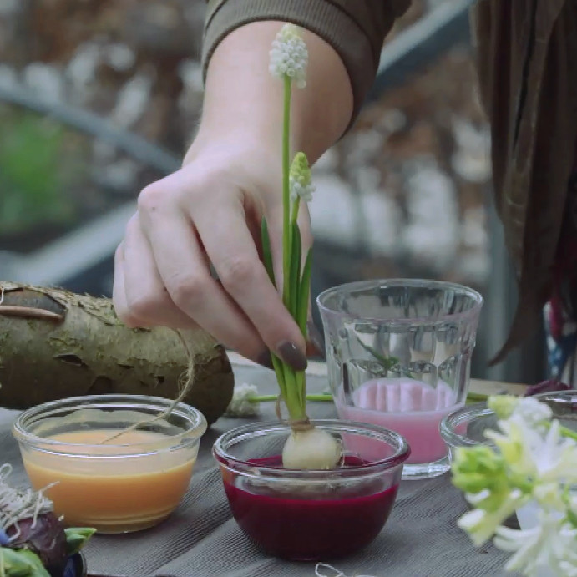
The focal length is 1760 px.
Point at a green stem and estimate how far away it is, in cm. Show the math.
Pixel: (285, 189)
Opposite edges: (285, 76), (285, 306)
Span in the image = 306 - 76 = 230 px
True span: about 9.8 cm
Distance from the camera = focal length * true span / span in the image = 1760 * 9.8 / 230 = 75.0 cm
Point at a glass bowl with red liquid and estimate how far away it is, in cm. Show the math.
Pixel: (311, 493)
Opposite edges: (225, 489), (397, 488)
Span in the image = sqrt((397 - 225)^2 + (489 - 488)^2) = 172 px
True span: about 7.2 cm
Distance from the camera = focal length * true span / span in the image = 1760 * 7.2 / 172 = 73.7 cm
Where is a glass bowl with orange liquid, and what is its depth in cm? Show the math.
Pixel: (111, 458)
Opposite edges: (21, 453), (194, 462)
Span in the image = sqrt((194 - 21)^2 + (462 - 453)^2) = 173 px
True span: about 7.7 cm
Distance from the camera = focal length * true span / span in the image = 1760 * 7.7 / 173 = 78.3 cm
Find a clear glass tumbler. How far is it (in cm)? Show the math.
Pixel: (401, 359)
Opposite edges: (382, 280), (429, 476)
Span in the image = sqrt((429 - 382)^2 + (476 - 280)^2) = 202 px
True span: about 9.9 cm
Distance from the camera = focal length * true span / span in the image = 1760 * 9.9 / 202 = 86.3 cm
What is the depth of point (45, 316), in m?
0.91
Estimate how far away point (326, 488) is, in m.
0.73
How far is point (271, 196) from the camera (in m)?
0.80
